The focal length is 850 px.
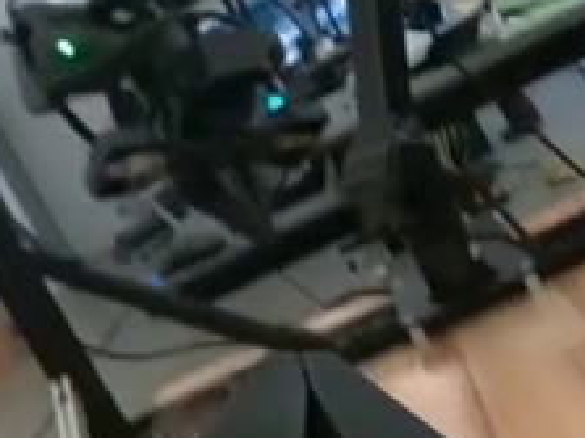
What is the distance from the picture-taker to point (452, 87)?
1.164m

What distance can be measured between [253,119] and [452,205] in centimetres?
23.9

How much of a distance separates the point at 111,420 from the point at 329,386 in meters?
0.750

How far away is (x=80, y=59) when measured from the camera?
57.0 centimetres

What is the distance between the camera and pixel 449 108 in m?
1.174

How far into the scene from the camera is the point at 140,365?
875mm

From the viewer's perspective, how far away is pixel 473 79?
1.163m

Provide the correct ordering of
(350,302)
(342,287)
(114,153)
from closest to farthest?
(114,153) < (350,302) < (342,287)

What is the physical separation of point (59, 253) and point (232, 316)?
0.174 metres

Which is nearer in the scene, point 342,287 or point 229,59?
point 229,59

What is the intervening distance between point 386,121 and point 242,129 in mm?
192

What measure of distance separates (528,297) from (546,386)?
161 mm

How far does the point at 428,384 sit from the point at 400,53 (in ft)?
0.939

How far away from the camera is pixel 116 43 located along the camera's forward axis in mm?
587

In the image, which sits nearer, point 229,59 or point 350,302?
point 229,59

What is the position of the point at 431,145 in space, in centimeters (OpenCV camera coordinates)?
(11.8, -6.2, 74.7)

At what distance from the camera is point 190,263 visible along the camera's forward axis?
1.222 meters

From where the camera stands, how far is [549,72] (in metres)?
1.167

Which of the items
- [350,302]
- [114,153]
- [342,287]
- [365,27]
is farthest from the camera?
[342,287]

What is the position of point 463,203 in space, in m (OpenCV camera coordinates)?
(0.150, -0.013, 0.775)

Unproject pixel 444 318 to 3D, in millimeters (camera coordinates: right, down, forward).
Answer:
(131, 87, 755)

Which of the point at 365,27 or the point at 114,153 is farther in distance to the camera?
the point at 365,27

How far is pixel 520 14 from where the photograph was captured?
119.8cm
